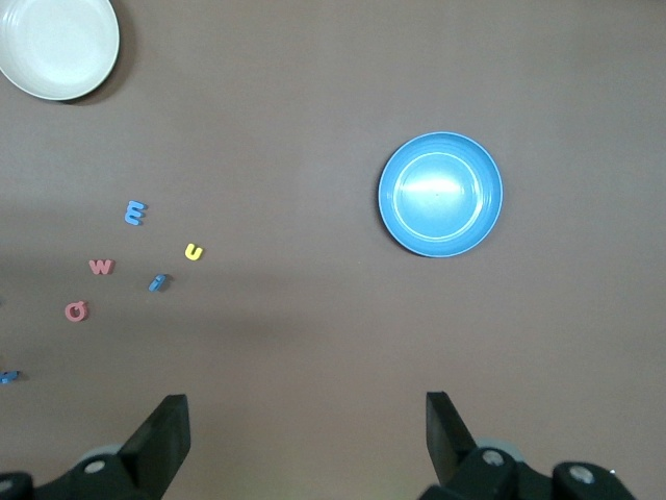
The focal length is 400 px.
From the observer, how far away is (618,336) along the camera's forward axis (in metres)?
0.69

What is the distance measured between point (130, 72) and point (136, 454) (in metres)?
0.69

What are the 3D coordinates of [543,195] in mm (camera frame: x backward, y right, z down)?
(-662, 345, -93)

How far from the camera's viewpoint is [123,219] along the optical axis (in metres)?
0.66

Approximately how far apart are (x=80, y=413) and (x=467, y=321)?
0.69 m

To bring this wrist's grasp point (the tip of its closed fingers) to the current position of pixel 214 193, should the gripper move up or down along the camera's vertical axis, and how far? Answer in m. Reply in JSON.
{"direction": "up", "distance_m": 0.156}

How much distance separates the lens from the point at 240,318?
26.77 inches

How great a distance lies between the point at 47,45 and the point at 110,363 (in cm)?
52.7

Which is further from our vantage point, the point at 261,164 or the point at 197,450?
the point at 197,450

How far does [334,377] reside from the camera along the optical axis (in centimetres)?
69.0

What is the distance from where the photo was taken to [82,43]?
63.6cm

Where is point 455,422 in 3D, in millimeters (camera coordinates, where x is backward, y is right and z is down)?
(-124, 37, 53)

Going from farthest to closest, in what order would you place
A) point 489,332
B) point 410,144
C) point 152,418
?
1. point 489,332
2. point 410,144
3. point 152,418

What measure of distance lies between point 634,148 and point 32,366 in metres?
1.07

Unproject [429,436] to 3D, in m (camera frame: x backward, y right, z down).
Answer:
(-0.142, 0.033, 0.066)

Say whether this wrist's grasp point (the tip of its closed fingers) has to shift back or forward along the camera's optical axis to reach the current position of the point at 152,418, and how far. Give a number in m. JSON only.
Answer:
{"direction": "back", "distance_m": 0.035}

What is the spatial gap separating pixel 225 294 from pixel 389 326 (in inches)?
11.11

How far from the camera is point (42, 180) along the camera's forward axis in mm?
657

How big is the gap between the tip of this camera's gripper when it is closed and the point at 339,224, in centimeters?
51.3

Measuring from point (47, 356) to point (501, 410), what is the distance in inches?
31.02

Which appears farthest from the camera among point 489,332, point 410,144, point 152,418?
point 489,332

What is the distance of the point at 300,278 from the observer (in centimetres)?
67.4

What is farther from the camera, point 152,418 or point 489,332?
point 489,332

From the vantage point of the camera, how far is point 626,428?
699mm

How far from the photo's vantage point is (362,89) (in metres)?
0.65

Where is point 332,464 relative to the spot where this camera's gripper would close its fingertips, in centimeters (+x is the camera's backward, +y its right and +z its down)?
(-53.8, 0.6, 31.3)
